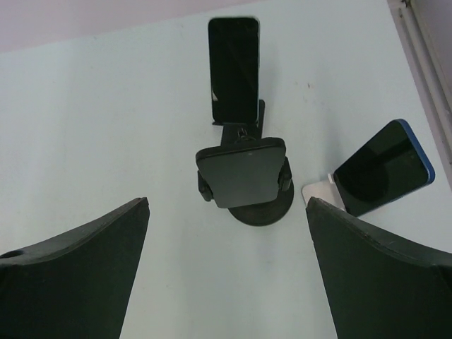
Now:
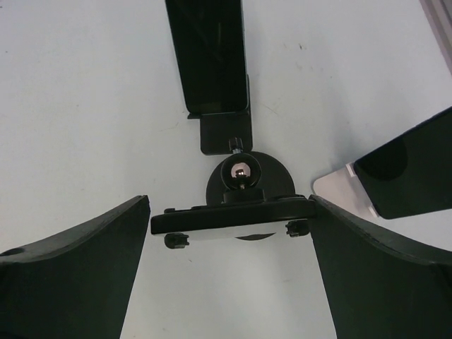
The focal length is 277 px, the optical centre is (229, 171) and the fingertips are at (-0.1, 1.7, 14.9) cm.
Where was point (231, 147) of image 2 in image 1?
[239, 134]
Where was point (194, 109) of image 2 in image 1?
[218, 117]
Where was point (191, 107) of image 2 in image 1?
[215, 115]
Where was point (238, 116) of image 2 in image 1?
[250, 127]
